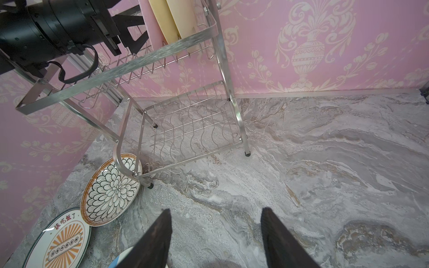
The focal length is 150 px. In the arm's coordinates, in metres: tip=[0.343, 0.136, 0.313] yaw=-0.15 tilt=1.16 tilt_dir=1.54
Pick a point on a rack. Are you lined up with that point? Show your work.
Rack: pixel (129, 64)
Going straight down, the gripper lands at: (250, 246)
Error right in the picture ≈ -0.101 m
Error up in the picture ≈ 0.162 m
Picture right, in the arm's axes = (cos(yaw), sin(yaw)) = (cos(-0.15), sin(-0.15)) = (0.989, -0.149)
Picture up, in the arm's axes = (-sin(yaw), cos(yaw)) = (0.149, 0.989)
Move = error right × picture right + error up × picture up = -0.101 × (0.989, -0.149) + 0.162 × (0.149, 0.989) = (-0.076, 0.175) m
New position = tip + move = (0.343, 0.136) + (-0.076, 0.175) = (0.267, 0.311) m
Length of the move = √((-0.076)² + 0.175²) = 0.191 m
Lined up (within 0.02 m)? 0.191 ≥ 0.02, so no
